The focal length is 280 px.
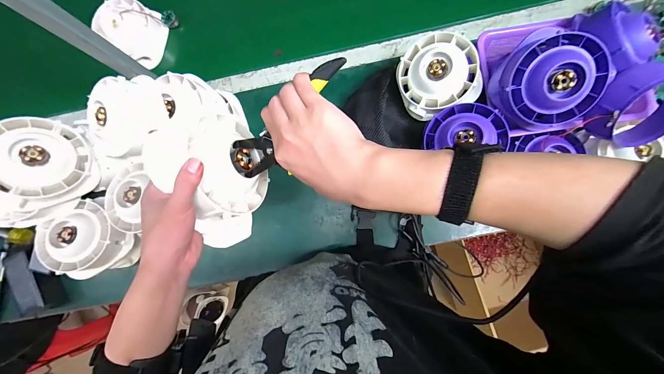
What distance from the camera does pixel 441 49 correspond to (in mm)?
465

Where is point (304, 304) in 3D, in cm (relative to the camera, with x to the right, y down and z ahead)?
(-2.8, 12.0, 28.7)

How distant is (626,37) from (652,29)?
0.120ft

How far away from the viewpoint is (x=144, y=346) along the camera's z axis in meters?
0.272

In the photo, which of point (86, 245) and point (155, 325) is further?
point (86, 245)

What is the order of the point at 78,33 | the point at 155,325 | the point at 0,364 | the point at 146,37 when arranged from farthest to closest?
the point at 0,364 → the point at 146,37 → the point at 78,33 → the point at 155,325

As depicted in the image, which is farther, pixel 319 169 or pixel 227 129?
pixel 227 129

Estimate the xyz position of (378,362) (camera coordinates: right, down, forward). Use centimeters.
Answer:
(3.5, 13.3, 21.2)

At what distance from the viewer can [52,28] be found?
1.168ft

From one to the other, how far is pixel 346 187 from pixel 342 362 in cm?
13.7

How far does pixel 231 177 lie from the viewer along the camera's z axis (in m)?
0.337

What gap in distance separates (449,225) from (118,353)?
1.727ft

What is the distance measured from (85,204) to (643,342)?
727 mm

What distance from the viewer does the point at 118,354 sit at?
26.1cm

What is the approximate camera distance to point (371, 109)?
1.694ft

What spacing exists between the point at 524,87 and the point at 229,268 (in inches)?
24.34

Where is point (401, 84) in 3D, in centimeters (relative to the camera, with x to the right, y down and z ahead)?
(12.9, -18.9, 51.5)

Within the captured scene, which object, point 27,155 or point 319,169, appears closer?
point 319,169

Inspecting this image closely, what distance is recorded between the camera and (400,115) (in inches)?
21.04

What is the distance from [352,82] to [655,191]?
0.498 meters

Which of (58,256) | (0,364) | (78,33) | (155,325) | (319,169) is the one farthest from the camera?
(0,364)

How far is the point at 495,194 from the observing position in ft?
0.654

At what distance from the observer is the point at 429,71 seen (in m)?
0.474
